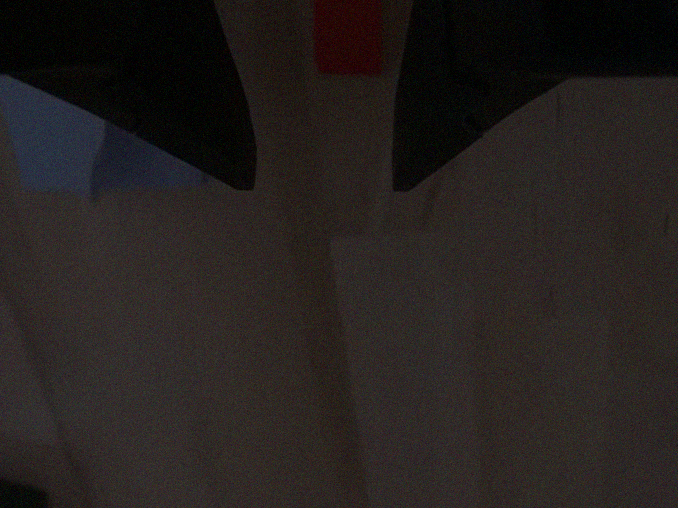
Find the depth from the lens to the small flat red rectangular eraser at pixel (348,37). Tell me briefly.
About 13.2 centimeters from the camera.
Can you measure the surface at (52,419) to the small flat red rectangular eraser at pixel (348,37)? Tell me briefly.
About 20.2 centimeters apart.
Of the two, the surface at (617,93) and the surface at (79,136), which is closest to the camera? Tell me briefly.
Going with the surface at (617,93).
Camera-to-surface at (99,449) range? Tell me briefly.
Close to 20.8 centimeters.
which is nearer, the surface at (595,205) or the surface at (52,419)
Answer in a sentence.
The surface at (595,205) is the nearer one.
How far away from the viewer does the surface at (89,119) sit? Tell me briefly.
Roughly 15.6 centimeters from the viewpoint.
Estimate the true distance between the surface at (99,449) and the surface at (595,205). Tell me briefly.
Estimated: 22.2 centimeters.
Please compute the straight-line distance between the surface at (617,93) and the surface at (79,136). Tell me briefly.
About 17.1 centimeters apart.
